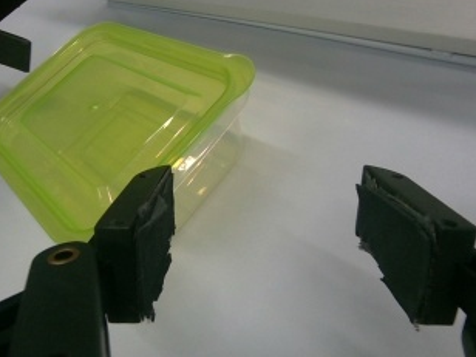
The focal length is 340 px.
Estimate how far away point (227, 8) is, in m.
0.254
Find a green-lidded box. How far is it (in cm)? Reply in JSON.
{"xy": [45, 130], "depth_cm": 19.1}
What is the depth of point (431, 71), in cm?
17.9
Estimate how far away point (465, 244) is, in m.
0.067
